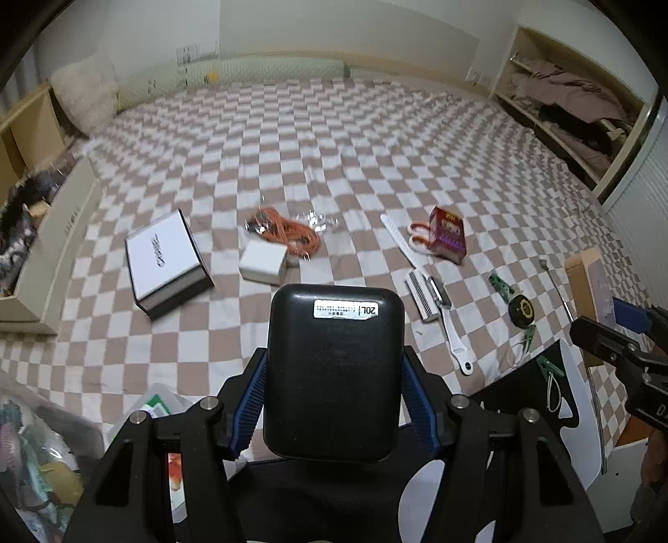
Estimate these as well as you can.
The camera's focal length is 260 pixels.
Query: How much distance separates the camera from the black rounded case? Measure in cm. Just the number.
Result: 9.8
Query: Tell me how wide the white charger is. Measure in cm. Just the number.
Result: 5.7
